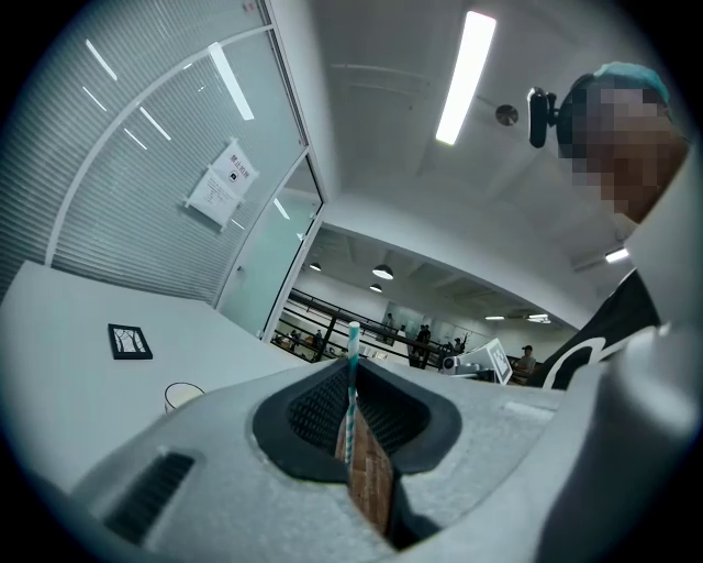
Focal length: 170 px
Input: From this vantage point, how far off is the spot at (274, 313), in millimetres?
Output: 2099 mm
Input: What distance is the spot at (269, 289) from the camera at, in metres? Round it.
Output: 1.90 m
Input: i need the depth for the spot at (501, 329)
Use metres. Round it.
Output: 4.20 m
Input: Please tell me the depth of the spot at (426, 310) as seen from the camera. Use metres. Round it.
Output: 4.50 m
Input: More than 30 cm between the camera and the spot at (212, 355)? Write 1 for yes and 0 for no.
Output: 1
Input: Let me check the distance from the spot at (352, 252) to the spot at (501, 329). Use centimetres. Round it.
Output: 548 cm
